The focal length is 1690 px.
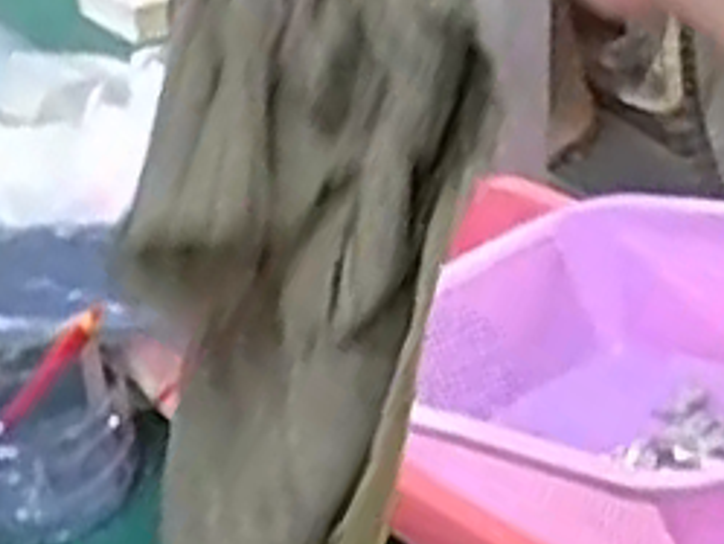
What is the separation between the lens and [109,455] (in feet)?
2.758

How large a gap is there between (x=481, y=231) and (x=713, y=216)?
14.4cm

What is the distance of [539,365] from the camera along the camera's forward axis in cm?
87.4

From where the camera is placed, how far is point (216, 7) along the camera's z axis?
1.618 ft

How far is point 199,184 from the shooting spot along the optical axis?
1.535 feet

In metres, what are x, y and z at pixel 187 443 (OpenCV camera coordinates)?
(-0.053, 0.052, 0.517)

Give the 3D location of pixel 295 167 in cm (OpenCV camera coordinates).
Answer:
(-1.9, -2.9, 47.5)

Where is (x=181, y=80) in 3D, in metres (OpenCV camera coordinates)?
(-0.051, -0.054, 0.481)

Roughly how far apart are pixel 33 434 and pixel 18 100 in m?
0.184

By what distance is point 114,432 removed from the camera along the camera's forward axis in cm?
84.0

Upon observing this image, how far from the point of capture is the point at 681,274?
821mm

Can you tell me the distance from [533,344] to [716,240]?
0.391 feet

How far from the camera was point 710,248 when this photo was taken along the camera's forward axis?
0.805 m

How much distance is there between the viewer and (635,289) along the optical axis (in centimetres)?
84.1

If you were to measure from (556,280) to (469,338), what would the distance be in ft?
0.190

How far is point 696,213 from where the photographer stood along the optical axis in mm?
812
